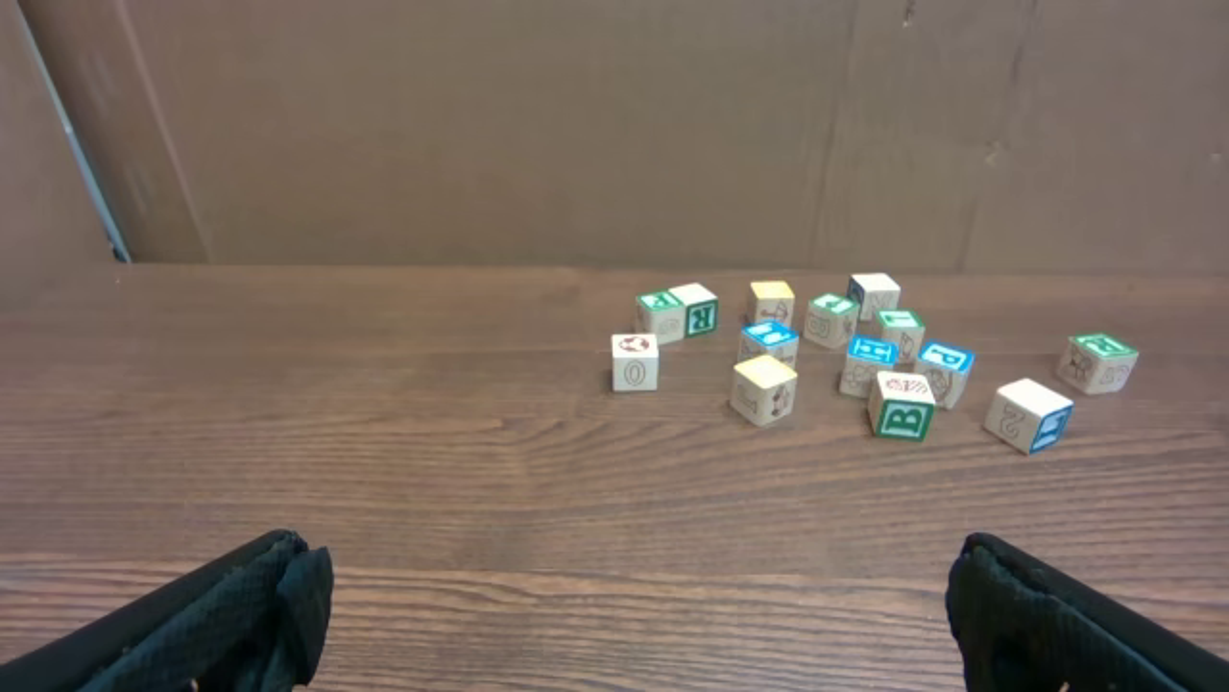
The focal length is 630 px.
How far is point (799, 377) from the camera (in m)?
0.45
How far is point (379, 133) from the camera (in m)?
0.60
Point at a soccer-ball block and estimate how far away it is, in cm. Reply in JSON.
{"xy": [903, 402], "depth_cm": 37.4}
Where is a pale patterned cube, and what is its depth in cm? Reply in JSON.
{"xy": [634, 346], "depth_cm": 42.7}
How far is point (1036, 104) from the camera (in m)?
0.53
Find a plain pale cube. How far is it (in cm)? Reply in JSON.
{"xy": [1030, 410], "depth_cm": 36.4}
